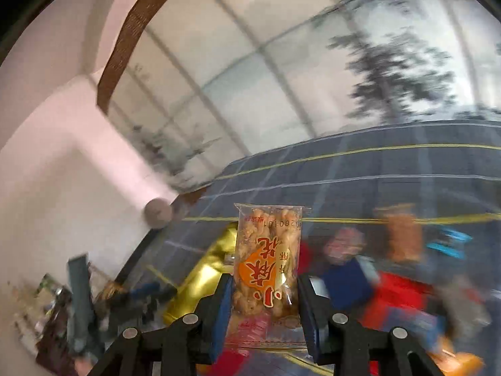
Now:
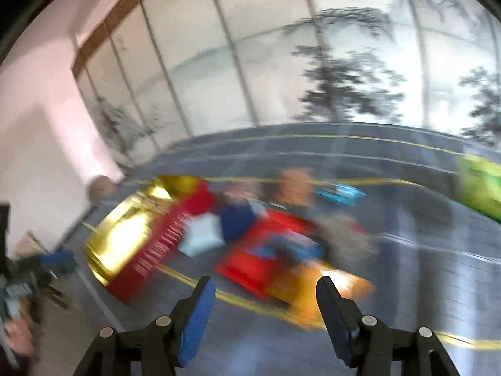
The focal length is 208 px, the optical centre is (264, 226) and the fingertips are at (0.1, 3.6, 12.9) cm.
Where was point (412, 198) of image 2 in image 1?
out of view
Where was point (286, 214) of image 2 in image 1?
[399, 276]
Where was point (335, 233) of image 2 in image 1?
[456, 305]
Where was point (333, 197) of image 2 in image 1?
[444, 248]
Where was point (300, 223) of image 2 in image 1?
[416, 289]
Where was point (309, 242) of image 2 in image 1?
[432, 319]
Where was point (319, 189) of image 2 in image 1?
[427, 237]
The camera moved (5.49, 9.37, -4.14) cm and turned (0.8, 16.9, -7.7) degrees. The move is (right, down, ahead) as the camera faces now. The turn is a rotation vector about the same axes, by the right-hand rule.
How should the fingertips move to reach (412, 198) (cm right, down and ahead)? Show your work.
Same point in image 1: out of view, so can't triangulate
Depth ≈ 23.5 cm
Right of the camera ≈ 21.0 cm
Down from the camera ≈ -4.0 cm
From the fingertips = (right, down, depth) − fingertips = (21.0, -4.0, 23.5) − (0.1, 3.6, 12.9) = (20.9, -7.6, 10.6) cm
Is that point where the fingertips would close? no
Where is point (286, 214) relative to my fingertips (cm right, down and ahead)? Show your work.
Same point in image 1: (399, 276)
Lens distortion: too large to triangulate
Depth ≈ 26.8 cm
Right of the camera ≈ 3.0 cm
Down from the camera ≈ -1.5 cm
From the fingertips = (right, down, depth) − fingertips = (3.0, -1.5, 26.8) − (0.1, 3.6, 12.9) = (2.9, -5.1, 13.9) cm
Is that point where the fingertips would close? no
